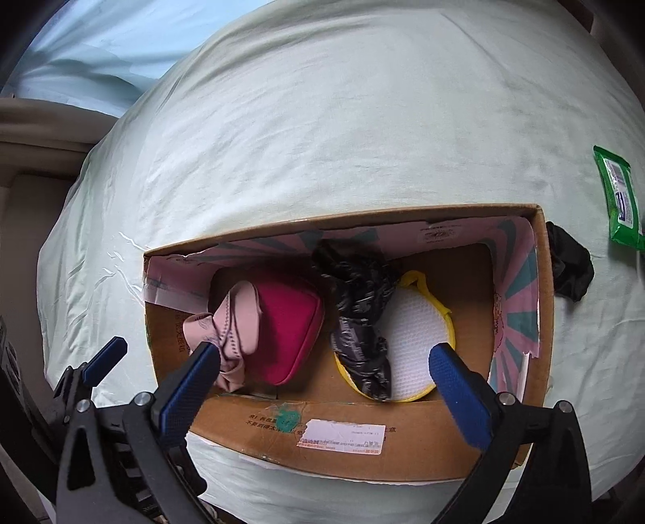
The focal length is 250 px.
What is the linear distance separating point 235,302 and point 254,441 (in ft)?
0.41

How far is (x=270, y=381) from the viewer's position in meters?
0.21

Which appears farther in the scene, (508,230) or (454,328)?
(454,328)

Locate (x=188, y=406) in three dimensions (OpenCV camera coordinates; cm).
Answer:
(-5.8, 5.7, 8.5)

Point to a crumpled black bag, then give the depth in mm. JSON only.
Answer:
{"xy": [359, 322], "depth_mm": 169}

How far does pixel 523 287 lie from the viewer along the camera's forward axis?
4.59 inches

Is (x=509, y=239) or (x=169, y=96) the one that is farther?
(x=169, y=96)

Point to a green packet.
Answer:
[617, 197]

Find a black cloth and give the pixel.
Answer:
[573,266]

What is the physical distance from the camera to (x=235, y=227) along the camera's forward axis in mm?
274

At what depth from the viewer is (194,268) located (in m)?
0.24

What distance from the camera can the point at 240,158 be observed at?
27.8cm

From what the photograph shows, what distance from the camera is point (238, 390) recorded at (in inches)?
10.31

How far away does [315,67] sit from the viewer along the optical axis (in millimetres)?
244

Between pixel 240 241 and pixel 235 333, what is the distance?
8.9 cm

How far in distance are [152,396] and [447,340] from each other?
0.20 metres

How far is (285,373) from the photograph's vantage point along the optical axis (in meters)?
0.21

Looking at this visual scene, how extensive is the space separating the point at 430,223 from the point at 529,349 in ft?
0.32

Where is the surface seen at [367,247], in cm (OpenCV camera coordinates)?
(3.0, -1.9, 16.7)

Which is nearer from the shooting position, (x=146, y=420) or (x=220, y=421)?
(x=146, y=420)
